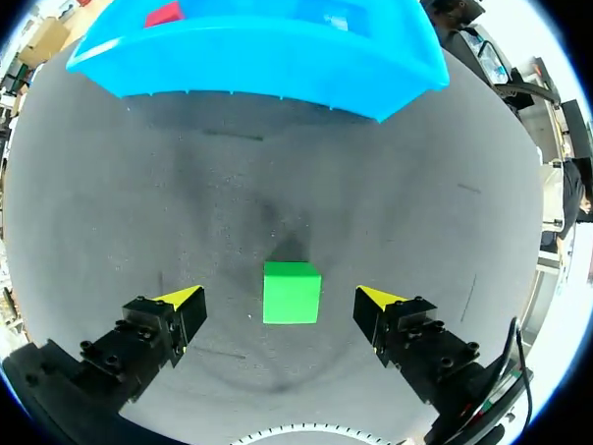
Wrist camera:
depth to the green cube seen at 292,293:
98 millimeters
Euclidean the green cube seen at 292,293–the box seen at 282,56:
115 millimeters
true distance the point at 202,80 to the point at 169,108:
33 millimeters
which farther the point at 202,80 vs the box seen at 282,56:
the point at 202,80
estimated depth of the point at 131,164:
108 millimeters
